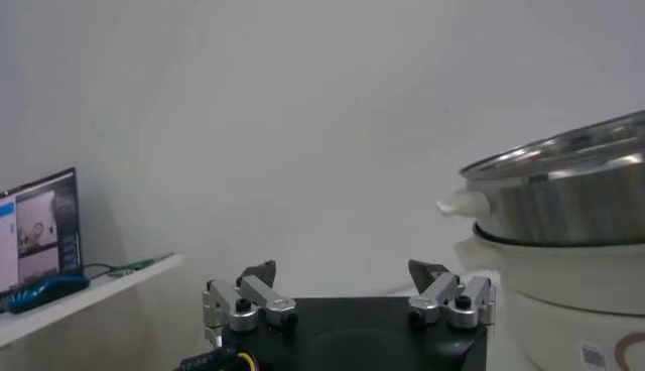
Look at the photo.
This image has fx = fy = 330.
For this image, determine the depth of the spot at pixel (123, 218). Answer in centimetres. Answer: 75.1 centimetres.
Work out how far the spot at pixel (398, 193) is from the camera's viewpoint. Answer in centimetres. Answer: 66.9 centimetres.
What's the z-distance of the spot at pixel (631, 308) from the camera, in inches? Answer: 9.5 inches.
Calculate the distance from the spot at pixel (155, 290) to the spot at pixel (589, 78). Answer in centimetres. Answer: 98.7 centimetres.
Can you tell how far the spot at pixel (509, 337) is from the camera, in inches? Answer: 16.0 inches.
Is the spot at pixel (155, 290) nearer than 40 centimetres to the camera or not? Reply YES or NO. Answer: NO.
